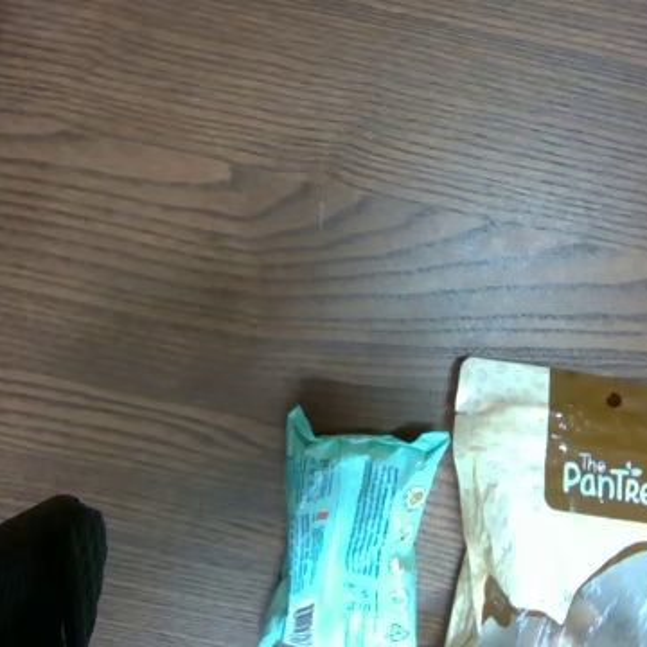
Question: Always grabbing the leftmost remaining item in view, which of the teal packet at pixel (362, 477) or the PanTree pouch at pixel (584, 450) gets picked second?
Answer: the PanTree pouch

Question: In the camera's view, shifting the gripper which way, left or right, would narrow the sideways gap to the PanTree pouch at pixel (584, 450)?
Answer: right

